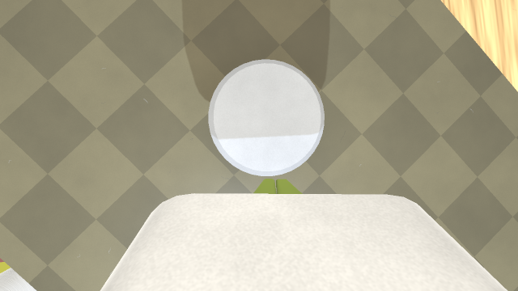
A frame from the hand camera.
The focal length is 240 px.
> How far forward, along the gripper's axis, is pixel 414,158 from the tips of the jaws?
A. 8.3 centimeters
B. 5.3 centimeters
A.
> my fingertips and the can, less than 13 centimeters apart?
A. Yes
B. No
A.
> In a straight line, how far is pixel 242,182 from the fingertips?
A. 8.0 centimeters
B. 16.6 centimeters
A.
